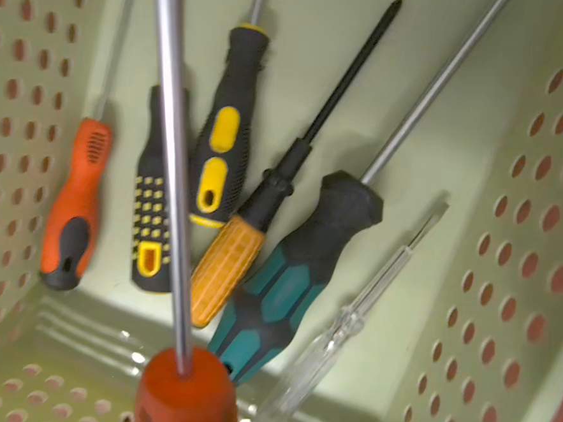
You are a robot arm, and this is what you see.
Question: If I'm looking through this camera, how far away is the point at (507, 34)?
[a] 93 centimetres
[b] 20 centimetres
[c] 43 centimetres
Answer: b

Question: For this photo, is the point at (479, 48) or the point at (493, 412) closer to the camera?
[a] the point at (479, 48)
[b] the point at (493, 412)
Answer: b

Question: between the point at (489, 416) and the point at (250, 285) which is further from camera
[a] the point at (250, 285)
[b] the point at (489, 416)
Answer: a

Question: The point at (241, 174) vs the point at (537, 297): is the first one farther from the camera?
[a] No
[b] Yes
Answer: b

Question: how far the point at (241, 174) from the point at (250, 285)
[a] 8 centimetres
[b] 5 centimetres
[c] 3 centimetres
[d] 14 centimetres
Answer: b

